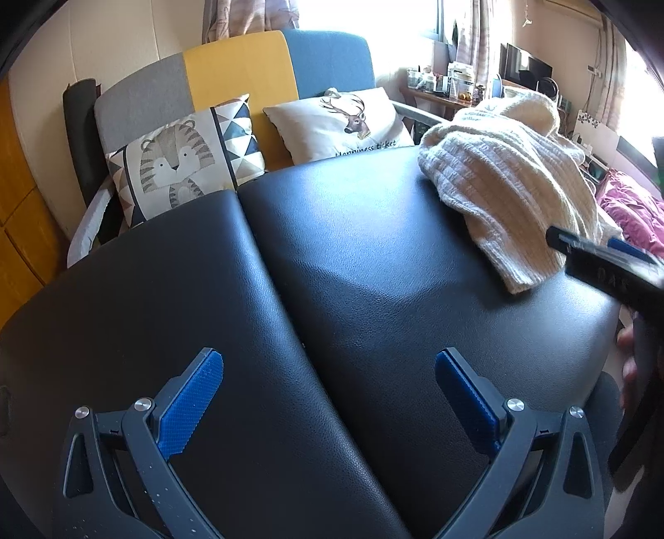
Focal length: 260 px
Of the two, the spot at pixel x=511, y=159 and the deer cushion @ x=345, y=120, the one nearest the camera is the spot at pixel x=511, y=159.
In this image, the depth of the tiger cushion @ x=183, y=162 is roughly 0.619 meters.
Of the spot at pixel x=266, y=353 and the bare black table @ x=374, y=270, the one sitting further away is the bare black table @ x=374, y=270.
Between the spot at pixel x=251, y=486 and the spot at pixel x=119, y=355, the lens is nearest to the spot at pixel x=251, y=486.
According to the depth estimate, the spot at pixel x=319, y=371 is 0.205 meters from the camera.
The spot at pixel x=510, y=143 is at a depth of 0.248 meters.
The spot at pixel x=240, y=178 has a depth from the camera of 0.730 meters.
